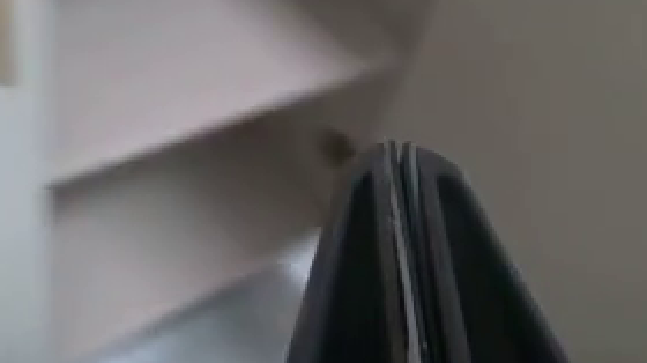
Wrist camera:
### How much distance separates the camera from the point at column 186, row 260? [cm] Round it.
74 centimeters.

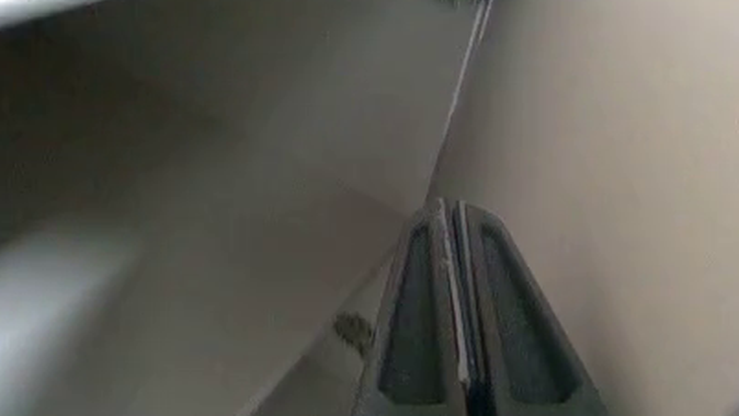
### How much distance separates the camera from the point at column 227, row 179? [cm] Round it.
46 centimeters.

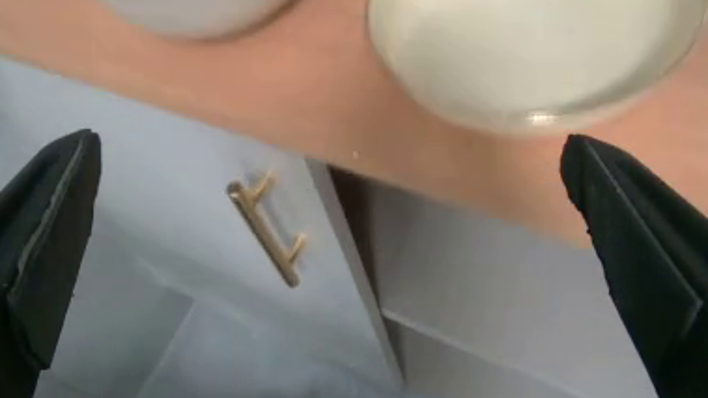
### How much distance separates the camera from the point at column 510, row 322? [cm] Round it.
55 centimeters.

